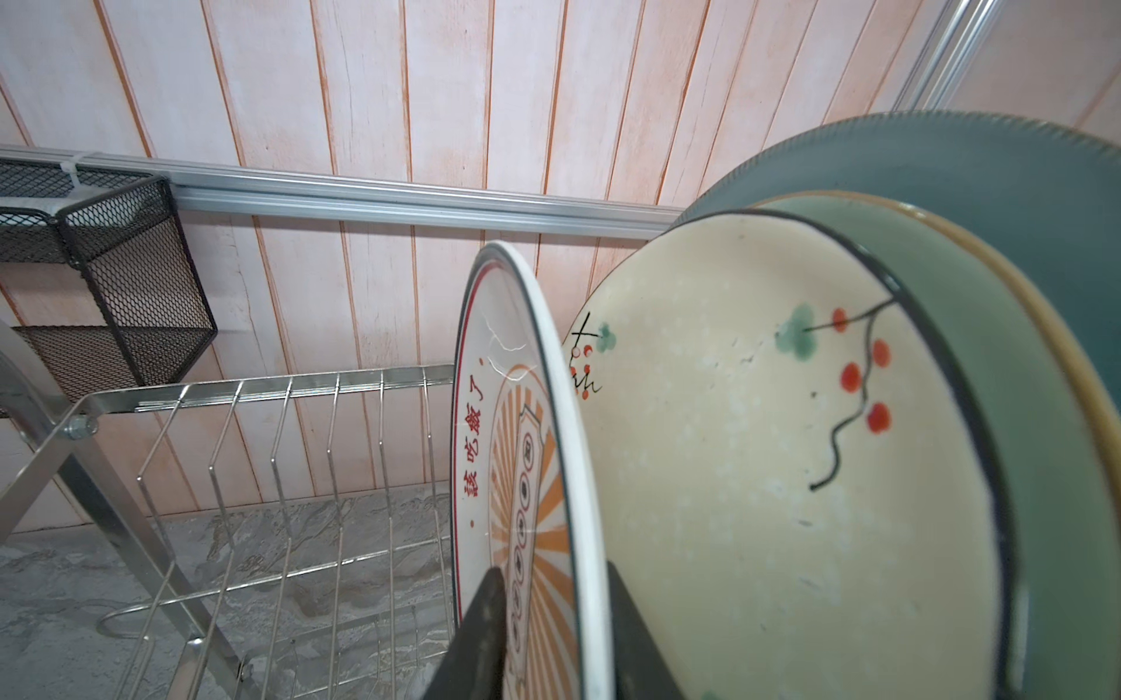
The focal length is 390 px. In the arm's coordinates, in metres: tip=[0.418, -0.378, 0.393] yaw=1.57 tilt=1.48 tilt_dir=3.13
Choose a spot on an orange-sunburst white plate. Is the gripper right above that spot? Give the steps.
Orange-sunburst white plate: pixel (523, 487)
Spot straight below the gripper: (545, 587)
Offset right in the image ≈ -0.007 m
Offset up in the image ≈ 0.035 m
Image right, in the arm's axes = (cos(yaw), sin(yaw)) = (cos(1.57), sin(1.57)) = (0.001, 1.000)
Image up, in the arm's axes = (-sin(yaw), cos(yaw)) = (-1.000, 0.001)
Move = offset right × image right + offset up × image up = -0.007 × (0.001, 1.000) + 0.035 × (-1.000, 0.001) = (-0.035, -0.007) m
Goal = tip + move = (0.418, -0.378) + (-0.035, -0.007) = (0.383, -0.385) m
Length of the move = √((-0.035)² + (-0.007)²) = 0.036 m
Lined up (within 0.02 m)? 0.036 ≥ 0.02, so no
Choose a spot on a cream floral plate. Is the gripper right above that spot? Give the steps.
Cream floral plate: pixel (800, 487)
Spot straight below the gripper: (545, 587)
Offset right in the image ≈ 0.057 m
Offset up in the image ≈ 0.011 m
Image right, in the arm's axes = (cos(yaw), sin(yaw)) = (cos(1.57), sin(1.57)) = (0.001, 1.000)
Image up, in the arm's axes = (-sin(yaw), cos(yaw)) = (-1.000, 0.001)
Move = offset right × image right + offset up × image up = 0.057 × (0.001, 1.000) + 0.011 × (-1.000, 0.001) = (-0.011, 0.057) m
Goal = tip + move = (0.418, -0.378) + (-0.011, 0.057) = (0.407, -0.321) m
Length of the move = √((-0.011)² + 0.057²) = 0.058 m
Lined up (within 0.02 m)? 0.058 ≥ 0.02, so no
